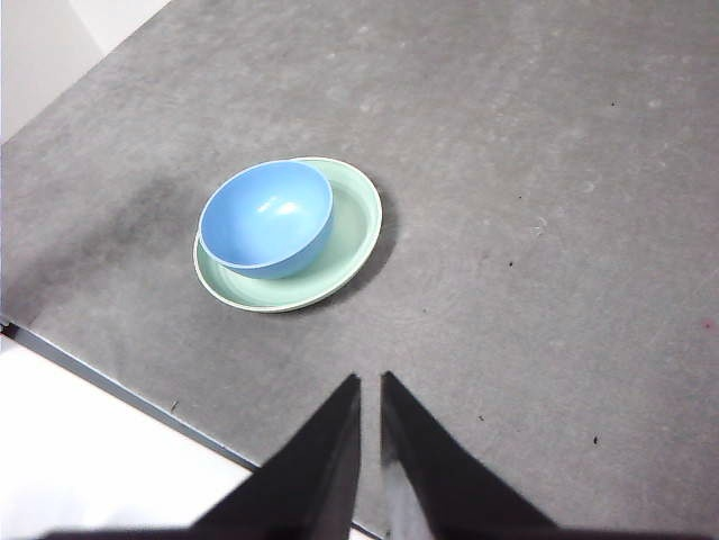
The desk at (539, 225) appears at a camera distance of 48.4 centimeters.
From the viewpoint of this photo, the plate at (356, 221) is 51.9 centimeters away.
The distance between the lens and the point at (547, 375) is 40.3 centimeters.
